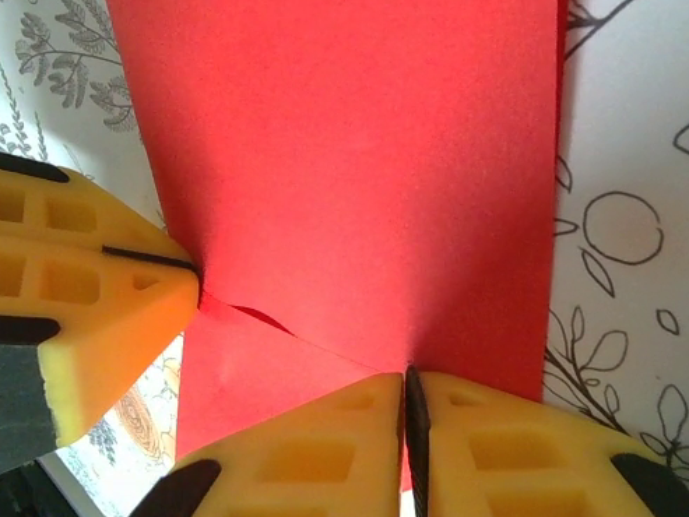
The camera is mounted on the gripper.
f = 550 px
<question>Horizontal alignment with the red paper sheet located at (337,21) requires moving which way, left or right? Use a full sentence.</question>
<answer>To grasp the red paper sheet located at (337,21), the jaws have to slide left.</answer>
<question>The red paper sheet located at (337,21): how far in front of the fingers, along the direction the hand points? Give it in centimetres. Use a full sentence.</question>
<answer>The approach-axis offset between the TCP and the red paper sheet located at (337,21) is 1.3 centimetres.</answer>
